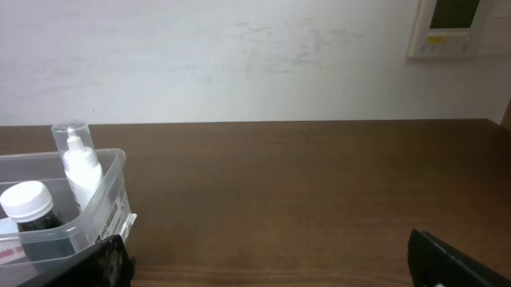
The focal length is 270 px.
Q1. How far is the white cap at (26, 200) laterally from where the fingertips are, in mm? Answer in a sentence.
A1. Centering the tool tip on the white cap at (26, 200) calls for a sideways translation of 183 millimetres to the left.

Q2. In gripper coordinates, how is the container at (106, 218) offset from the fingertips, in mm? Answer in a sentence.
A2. In the tool frame, the offset from the fingertips to the container at (106, 218) is 146 millimetres to the left, 98 millimetres down and 137 millimetres forward.

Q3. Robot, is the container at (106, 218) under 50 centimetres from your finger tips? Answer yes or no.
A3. Yes.

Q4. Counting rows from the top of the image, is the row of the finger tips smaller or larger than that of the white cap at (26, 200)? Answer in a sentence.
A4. The row number is larger for the finger tips.

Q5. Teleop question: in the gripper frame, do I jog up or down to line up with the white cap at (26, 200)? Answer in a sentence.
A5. In the gripper's own frame, pointing straight at the white cap at (26, 200) requires the gripper to move down.

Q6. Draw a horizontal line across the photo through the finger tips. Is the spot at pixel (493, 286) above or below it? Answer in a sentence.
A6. In the photo, the spot at pixel (493, 286) is below the finger tips.

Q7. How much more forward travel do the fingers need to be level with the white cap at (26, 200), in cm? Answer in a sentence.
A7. The along-axis distance from the fingertips to the white cap at (26, 200) works out to 10.5 centimetres.

